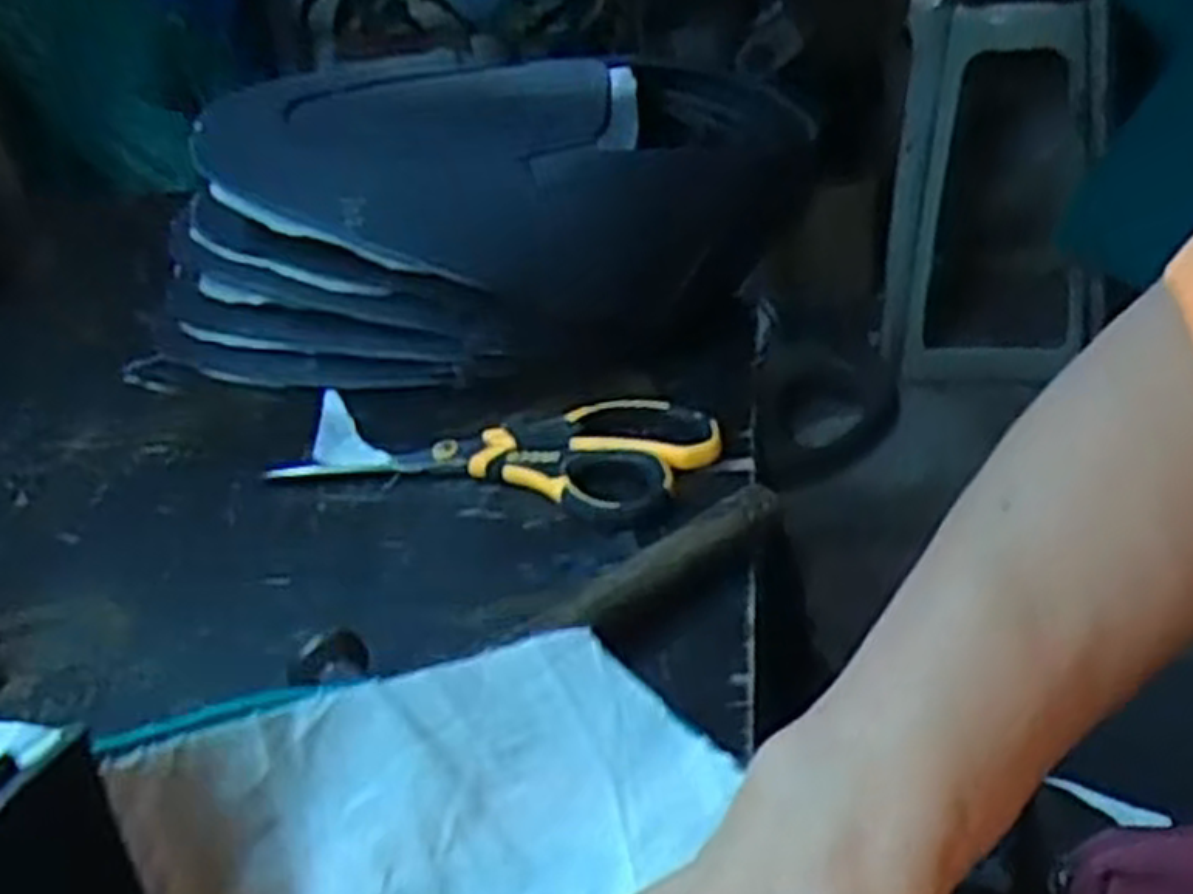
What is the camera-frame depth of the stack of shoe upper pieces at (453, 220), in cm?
62.4
